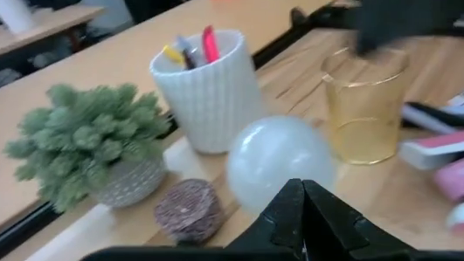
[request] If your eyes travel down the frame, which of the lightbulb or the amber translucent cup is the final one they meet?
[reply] the lightbulb
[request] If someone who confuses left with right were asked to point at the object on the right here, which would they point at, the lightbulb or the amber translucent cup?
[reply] the lightbulb
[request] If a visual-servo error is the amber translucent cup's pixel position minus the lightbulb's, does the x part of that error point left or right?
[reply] right
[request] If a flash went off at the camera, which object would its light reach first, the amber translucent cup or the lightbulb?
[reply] the lightbulb
